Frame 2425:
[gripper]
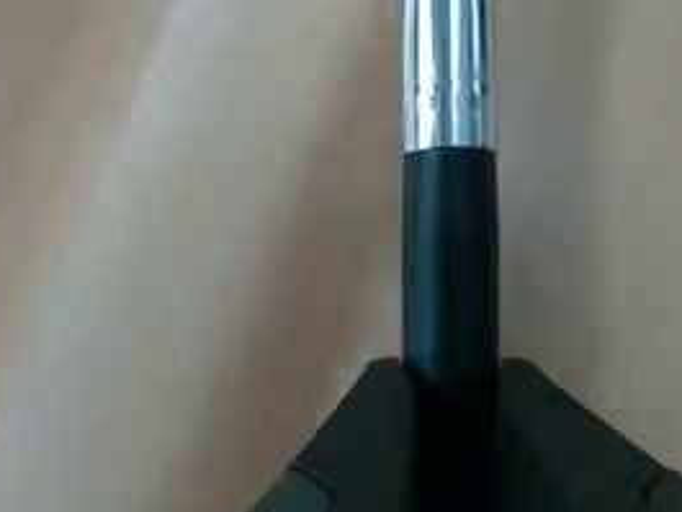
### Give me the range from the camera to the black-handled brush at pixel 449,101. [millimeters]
Around 101 mm.

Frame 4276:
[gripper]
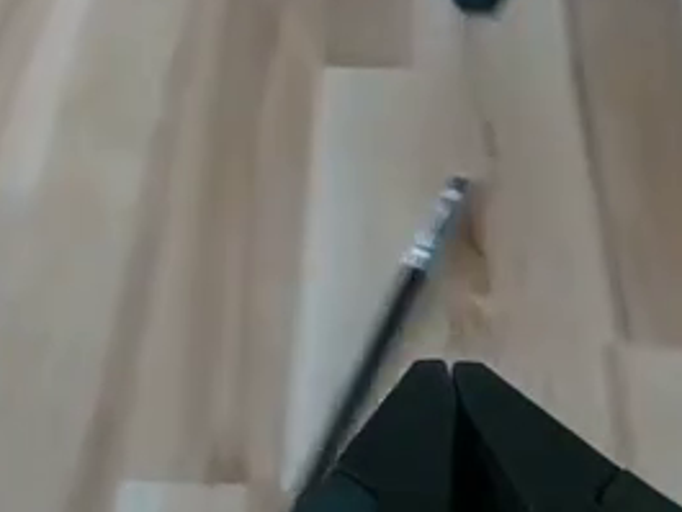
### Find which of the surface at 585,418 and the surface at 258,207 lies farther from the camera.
The surface at 258,207.

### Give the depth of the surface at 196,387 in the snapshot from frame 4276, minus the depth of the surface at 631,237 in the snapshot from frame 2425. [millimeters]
128 mm.

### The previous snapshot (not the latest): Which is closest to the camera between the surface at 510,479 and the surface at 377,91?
The surface at 510,479.

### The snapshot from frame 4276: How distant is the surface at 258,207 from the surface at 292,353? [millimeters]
Around 51 mm.

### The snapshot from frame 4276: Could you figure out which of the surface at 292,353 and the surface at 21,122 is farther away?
The surface at 21,122.

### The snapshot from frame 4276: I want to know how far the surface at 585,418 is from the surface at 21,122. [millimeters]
Around 205 mm.

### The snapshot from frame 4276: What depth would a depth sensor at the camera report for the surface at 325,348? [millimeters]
Around 240 mm.

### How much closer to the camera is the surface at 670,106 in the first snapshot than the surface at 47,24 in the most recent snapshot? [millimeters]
196 mm.

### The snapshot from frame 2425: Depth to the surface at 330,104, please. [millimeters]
Around 112 mm.

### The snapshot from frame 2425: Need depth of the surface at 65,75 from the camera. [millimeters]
Around 112 mm.

